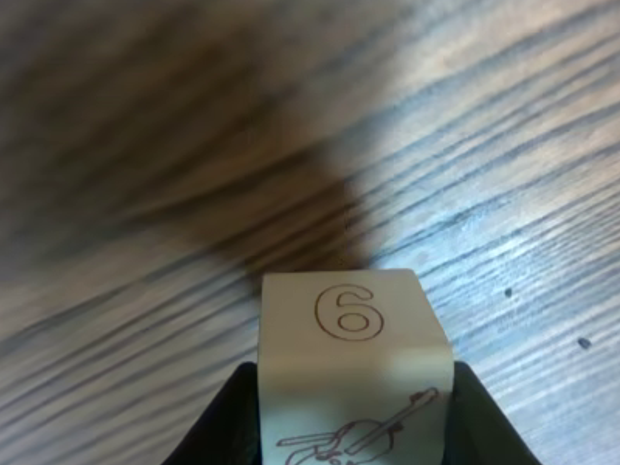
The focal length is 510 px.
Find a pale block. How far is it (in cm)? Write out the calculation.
Position in the image: (355, 358)
Edges: (260, 382), (452, 378)
Size in the image = sqrt((452 - 260)^2 + (382 - 378)^2) = 192 px
True size ≈ 3.1 cm
Distance from the camera = focal length * true size / size in the image = 510 * 3.1 / 192 = 8.2 cm
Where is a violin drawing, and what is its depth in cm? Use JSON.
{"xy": [329, 458], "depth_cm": 8.4}
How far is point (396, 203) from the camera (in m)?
0.115
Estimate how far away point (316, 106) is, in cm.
10.3
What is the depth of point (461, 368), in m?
0.092
